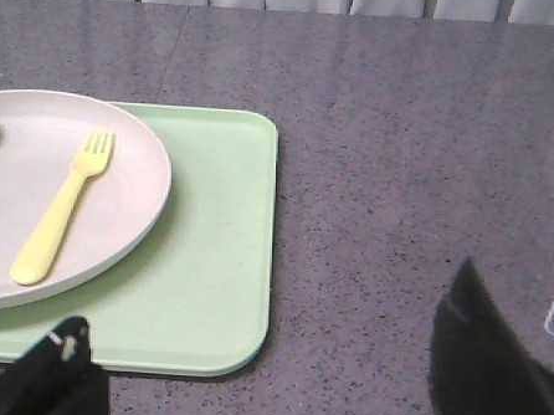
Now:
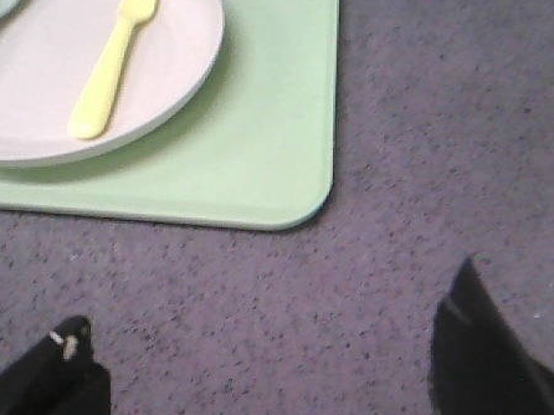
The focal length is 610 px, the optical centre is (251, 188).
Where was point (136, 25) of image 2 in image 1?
[87, 178]
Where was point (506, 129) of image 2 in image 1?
[430, 279]
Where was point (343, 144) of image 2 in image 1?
[279, 291]
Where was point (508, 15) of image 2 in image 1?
[427, 176]
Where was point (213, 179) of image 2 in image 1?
[151, 325]
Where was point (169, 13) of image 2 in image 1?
[120, 168]
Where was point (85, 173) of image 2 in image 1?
[22, 319]
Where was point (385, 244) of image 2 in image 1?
[320, 390]
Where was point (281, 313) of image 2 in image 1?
out of view
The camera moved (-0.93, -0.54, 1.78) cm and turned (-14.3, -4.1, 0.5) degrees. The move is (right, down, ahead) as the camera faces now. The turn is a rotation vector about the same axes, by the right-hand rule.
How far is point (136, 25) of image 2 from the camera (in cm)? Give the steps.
Same point in image 1: (87, 178)
Lens distortion: small
Without the rotation = (87, 178) rotated by (14.3, 4.1, -0.5) degrees = (127, 25)
Disparity in x = 127 - 136 = -9 px, too small to triangulate
Depth by eye ≈ 42.8 cm
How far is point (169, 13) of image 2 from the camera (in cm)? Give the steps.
Same point in image 1: (120, 168)
Lens distortion: small
Without the rotation = (120, 168) rotated by (14.3, 4.1, -0.5) degrees = (160, 13)
Disparity in x = 160 - 169 = -9 px, too small to triangulate
Depth by eye ≈ 43.8 cm
